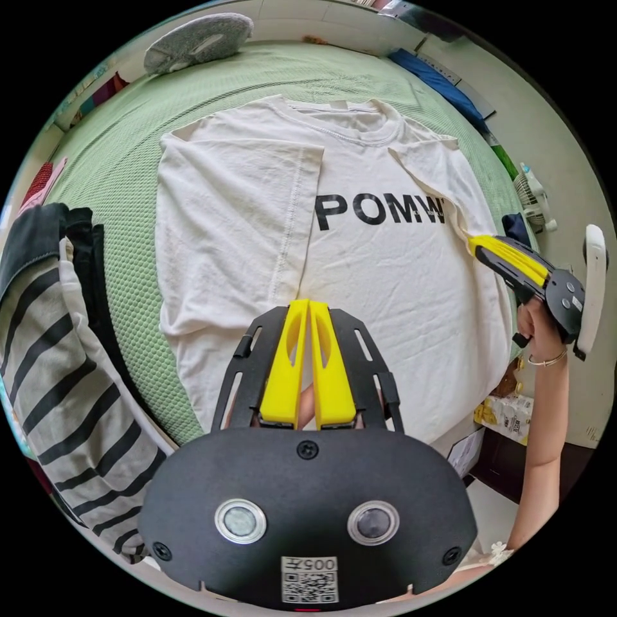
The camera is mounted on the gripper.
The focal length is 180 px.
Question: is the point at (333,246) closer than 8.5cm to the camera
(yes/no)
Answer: no

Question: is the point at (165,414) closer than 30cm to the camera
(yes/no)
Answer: yes

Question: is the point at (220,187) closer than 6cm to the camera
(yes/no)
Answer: no

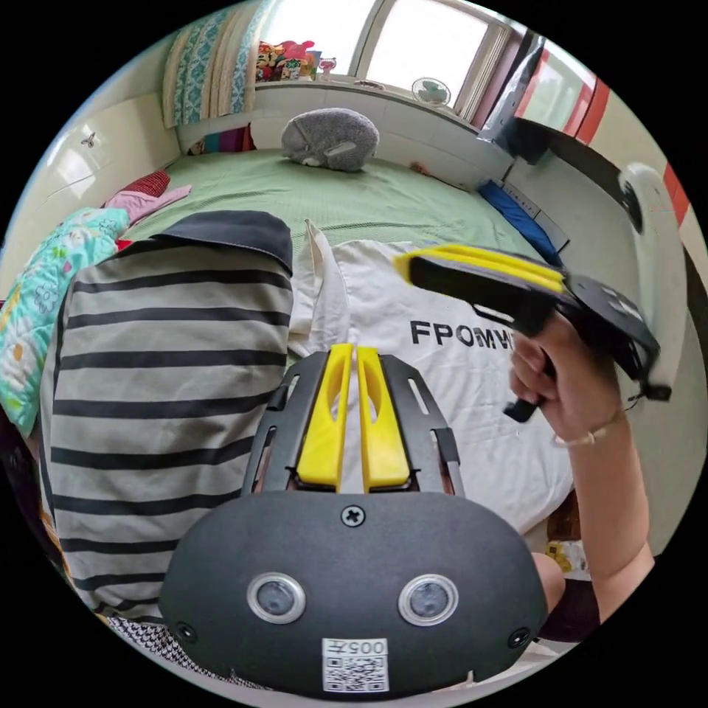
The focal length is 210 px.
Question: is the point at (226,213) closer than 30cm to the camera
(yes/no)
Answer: yes

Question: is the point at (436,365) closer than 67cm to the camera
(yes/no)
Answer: yes

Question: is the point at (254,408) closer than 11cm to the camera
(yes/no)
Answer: no

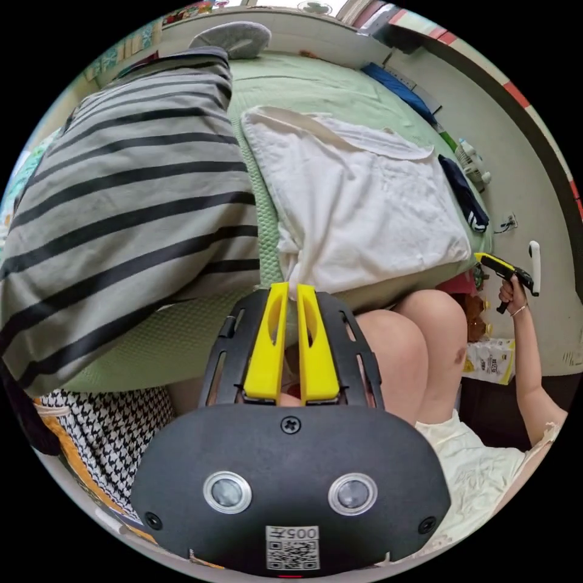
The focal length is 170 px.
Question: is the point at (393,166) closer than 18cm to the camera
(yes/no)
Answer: no

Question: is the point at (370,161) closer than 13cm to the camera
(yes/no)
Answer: no

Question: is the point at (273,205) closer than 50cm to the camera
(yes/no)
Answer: yes

